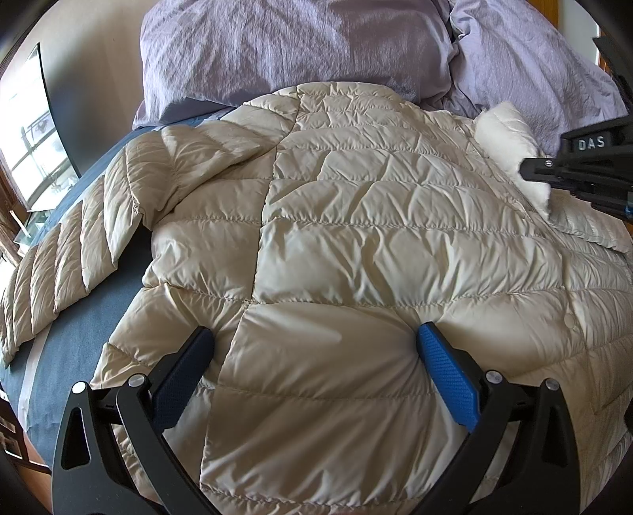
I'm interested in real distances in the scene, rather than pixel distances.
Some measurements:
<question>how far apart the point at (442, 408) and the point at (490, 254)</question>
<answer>Approx. 8.3 cm.</answer>
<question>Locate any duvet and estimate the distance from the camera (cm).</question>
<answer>(297, 52), 25.1 cm</answer>
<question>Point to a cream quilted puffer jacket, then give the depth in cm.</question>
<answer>(356, 238), 11.7 cm</answer>
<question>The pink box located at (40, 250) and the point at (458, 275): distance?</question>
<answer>I can't find the pink box in this picture.</answer>
